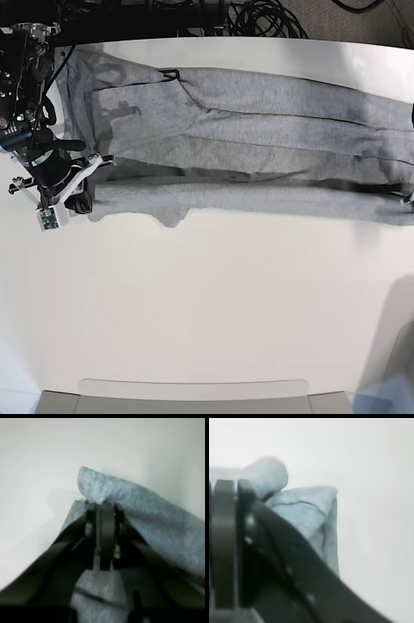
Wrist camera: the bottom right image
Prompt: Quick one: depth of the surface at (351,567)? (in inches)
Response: It's 9.1 in away.

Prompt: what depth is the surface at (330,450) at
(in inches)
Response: The depth is 9.7 in.

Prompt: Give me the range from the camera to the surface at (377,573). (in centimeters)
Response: The depth is 23.4 cm.

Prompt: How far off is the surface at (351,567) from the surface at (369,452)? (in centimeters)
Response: Best guess: 9.2 cm.

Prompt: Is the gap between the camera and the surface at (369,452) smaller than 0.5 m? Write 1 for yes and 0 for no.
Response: 1

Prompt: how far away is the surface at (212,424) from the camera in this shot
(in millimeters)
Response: The surface at (212,424) sits about 229 mm away.

